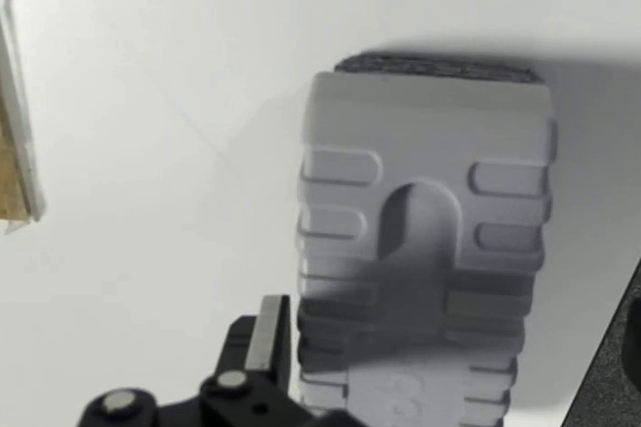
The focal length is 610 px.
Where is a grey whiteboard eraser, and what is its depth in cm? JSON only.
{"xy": [427, 133], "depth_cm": 12.8}
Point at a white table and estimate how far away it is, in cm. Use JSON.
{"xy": [159, 100], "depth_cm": 17.4}
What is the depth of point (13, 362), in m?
0.24
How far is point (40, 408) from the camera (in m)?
0.26
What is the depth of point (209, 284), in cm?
21.2
